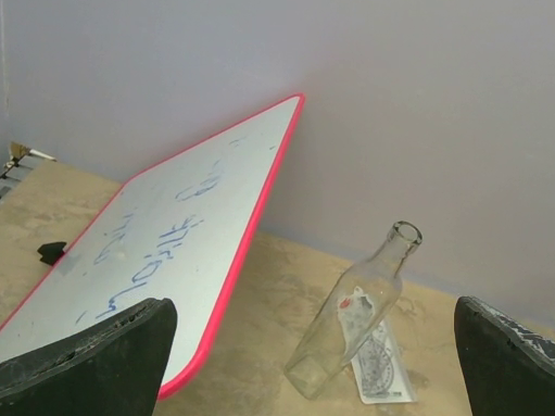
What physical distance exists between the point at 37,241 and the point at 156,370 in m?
0.524

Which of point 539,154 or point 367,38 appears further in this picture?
point 539,154

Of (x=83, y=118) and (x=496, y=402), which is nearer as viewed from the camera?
(x=496, y=402)

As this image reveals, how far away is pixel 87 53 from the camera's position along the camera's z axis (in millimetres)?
607

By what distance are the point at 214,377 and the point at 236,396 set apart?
33mm

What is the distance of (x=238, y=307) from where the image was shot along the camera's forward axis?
0.612 metres

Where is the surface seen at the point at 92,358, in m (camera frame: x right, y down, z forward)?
(-0.039, 0.032, 0.103)

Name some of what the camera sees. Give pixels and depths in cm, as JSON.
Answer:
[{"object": "red-framed whiteboard", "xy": [163, 237], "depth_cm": 43.2}]

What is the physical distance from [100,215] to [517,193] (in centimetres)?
56.1

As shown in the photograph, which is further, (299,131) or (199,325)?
(299,131)

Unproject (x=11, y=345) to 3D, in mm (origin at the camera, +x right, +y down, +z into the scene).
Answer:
(-228, 120, 427)

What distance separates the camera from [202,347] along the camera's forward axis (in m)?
0.258

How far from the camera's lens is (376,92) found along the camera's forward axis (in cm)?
56.8

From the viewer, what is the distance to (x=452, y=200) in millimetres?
643

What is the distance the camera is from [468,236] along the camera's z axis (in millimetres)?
679

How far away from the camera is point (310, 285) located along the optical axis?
678 mm

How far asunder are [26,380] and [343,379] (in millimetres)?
537

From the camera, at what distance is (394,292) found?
430mm
